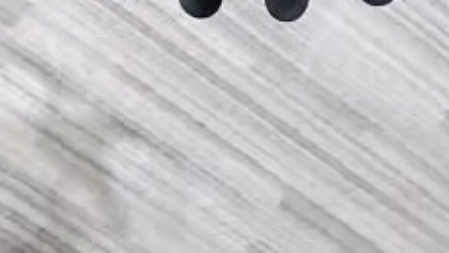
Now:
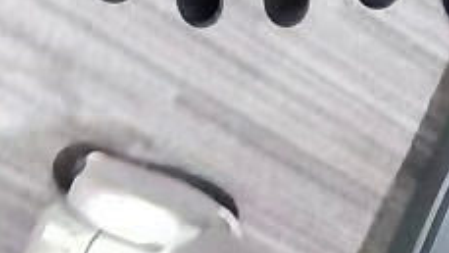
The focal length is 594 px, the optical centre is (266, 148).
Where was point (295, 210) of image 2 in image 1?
out of view
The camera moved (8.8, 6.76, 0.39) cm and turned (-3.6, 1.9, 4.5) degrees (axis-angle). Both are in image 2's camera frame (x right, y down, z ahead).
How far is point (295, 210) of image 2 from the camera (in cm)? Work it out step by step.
Match in image 1: out of view, so can't triangulate
Estimated depth ≈ 62.9 cm
